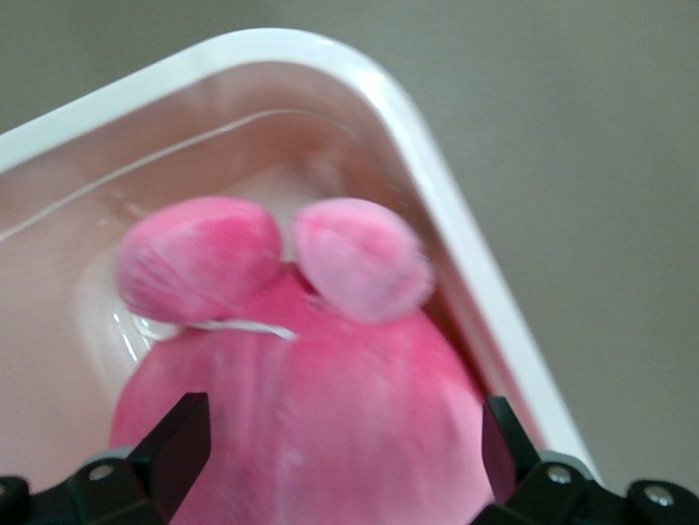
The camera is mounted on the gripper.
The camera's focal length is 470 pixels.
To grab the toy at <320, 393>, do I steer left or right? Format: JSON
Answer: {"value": "left"}
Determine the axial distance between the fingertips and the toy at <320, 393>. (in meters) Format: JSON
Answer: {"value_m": 0.013}
